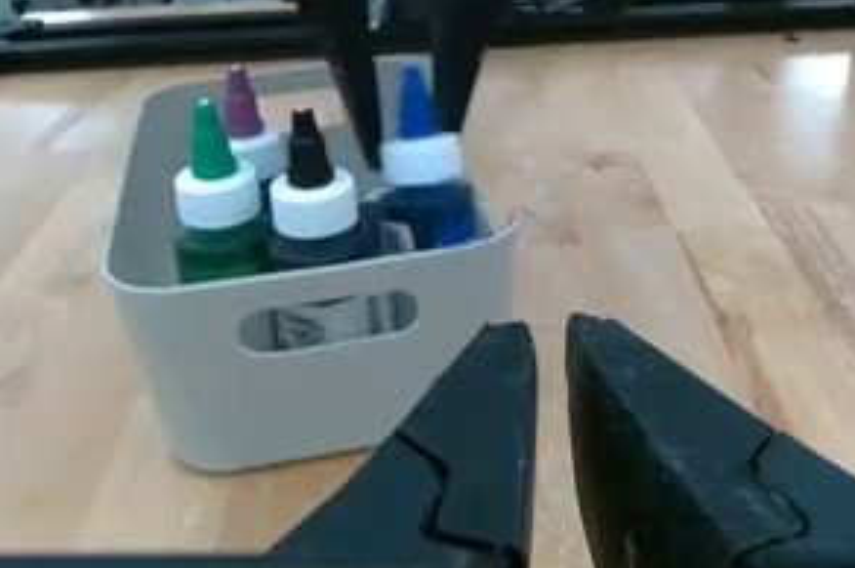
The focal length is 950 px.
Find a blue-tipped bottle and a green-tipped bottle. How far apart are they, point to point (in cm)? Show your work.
Blue-tipped bottle: at (426, 206), depth ≈ 32.2 cm
Green-tipped bottle: at (218, 185), depth ≈ 30.0 cm
Offset across the image ≈ 6.6 cm
Depth offset = 32.2 - 30.0 = 2.2 cm
Total distance = √(offset across the image² + depth offset²) = √(6.6² + 2.2²) = 7.0 cm
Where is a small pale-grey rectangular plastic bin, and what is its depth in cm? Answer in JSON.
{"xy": [256, 405], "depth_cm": 30.6}
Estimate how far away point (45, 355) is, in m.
0.403
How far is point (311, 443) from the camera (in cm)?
32.5
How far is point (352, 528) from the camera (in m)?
0.061
